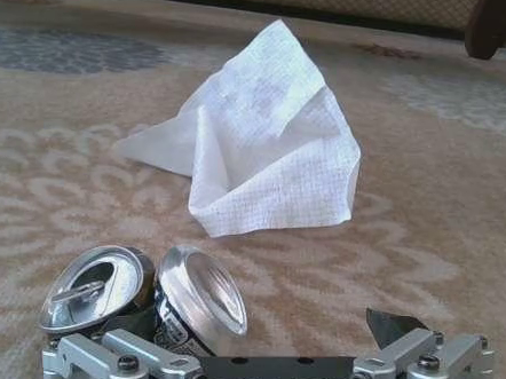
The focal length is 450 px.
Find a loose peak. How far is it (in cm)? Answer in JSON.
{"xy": [262, 137], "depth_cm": 34.7}
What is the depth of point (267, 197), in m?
0.314
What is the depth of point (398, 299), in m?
0.282
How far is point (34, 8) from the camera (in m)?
1.196
